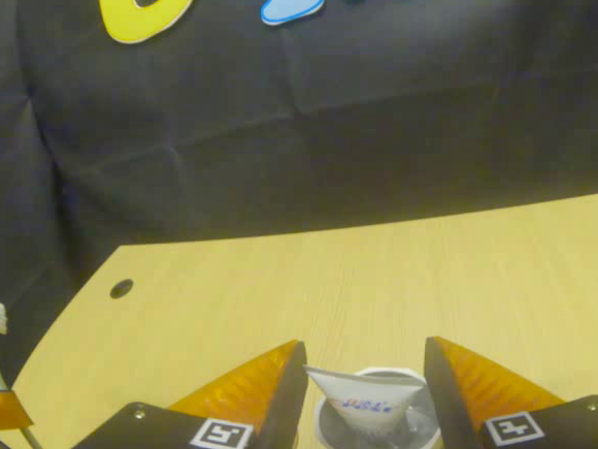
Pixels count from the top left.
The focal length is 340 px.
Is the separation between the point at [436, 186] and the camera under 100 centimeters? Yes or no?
yes
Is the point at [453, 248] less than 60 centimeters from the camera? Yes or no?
yes
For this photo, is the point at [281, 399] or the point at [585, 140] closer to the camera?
the point at [281, 399]
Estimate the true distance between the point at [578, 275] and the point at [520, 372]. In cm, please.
16.2 centimeters
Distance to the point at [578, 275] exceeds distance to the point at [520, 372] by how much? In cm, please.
5.5 centimeters
